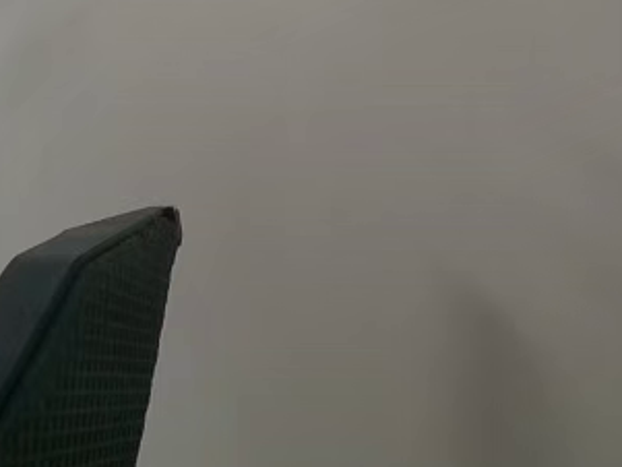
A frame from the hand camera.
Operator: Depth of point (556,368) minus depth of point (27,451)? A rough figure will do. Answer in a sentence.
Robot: Point (556,368) is farther from the camera than point (27,451) by 75 mm.
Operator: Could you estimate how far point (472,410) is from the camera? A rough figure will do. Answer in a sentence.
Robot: From the look of it, point (472,410) is 146 mm from the camera.
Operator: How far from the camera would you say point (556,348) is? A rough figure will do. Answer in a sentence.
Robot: Point (556,348) sits 143 mm from the camera.
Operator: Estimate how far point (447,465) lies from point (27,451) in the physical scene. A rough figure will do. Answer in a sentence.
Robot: distance from point (27,451) to point (447,465) is roughly 89 mm
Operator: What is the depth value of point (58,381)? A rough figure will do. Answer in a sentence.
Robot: The distance between the lens and point (58,381) is 69 mm.
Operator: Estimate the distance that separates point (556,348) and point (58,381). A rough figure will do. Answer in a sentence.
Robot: Measured point to point, point (556,348) and point (58,381) are 98 mm apart.
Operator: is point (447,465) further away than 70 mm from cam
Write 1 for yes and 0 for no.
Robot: 1
